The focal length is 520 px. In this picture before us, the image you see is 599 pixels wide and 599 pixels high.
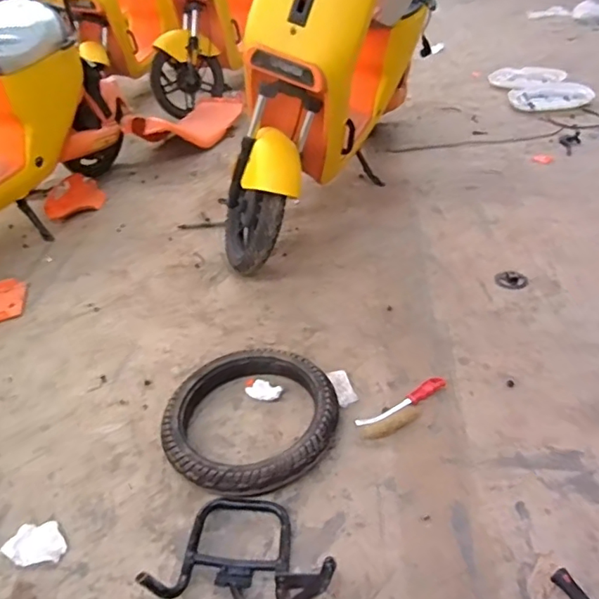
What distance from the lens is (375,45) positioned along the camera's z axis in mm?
1635

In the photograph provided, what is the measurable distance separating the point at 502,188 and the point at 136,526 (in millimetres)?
1527

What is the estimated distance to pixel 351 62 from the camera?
1.333 meters

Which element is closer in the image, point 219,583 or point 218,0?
point 219,583

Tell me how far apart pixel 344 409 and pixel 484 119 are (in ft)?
5.526

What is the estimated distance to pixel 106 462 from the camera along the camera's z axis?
3.506 ft

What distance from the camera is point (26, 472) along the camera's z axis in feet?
3.505

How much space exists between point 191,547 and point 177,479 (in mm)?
166

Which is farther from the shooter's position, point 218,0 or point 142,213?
point 218,0

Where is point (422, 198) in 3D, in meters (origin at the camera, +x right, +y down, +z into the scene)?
(0.425, -0.350, 1.818)

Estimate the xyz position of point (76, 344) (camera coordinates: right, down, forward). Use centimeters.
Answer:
(-56.9, 11.6, 134.2)

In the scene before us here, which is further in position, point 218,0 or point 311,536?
point 218,0

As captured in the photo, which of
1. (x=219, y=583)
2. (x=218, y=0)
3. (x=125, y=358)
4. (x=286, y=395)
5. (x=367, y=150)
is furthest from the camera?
(x=218, y=0)

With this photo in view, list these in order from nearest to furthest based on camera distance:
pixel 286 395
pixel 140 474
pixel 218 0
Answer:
pixel 140 474, pixel 286 395, pixel 218 0

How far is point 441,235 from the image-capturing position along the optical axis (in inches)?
65.41

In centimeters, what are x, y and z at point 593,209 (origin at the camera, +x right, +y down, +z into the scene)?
(90.8, -27.7, 161.8)

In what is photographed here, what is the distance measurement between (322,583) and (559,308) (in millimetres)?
919

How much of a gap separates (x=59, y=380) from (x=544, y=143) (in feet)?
6.132

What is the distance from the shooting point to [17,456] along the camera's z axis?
1.100 meters

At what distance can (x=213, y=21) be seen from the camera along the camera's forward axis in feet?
8.165

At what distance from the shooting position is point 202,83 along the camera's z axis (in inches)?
100.17

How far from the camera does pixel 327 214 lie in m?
1.767

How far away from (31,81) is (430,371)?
59.64 inches
